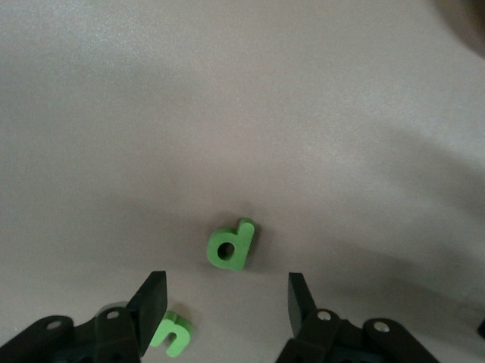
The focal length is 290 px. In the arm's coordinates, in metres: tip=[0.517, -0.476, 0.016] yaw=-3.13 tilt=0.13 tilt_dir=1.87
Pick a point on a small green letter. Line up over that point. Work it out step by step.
Small green letter: at (228, 247)
Spot straight below the gripper: (227, 276)
Gap right in the picture ≈ 0.001 m
Gap up in the picture ≈ 0.019 m
Picture right, in the arm's axes = (cos(yaw), sin(yaw)) = (cos(-3.13), sin(-3.13)) = (-1.000, -0.012)
Picture up, in the arm's axes = (-sin(yaw), cos(yaw)) = (0.012, -1.000)
Move = gap right * picture right + gap up * picture up = 0.001 * (-1.000, -0.012) + 0.019 * (0.012, -1.000) = (-0.001, -0.019) m
New position = tip + move = (0.517, -0.476) + (-0.001, -0.019) = (0.516, -0.495) m
Length of the move = sqrt((-0.001)^2 + (-0.019)^2) = 0.019 m
Lined up before the move (within 0.02 m)? 0.019 < 0.02, so yes
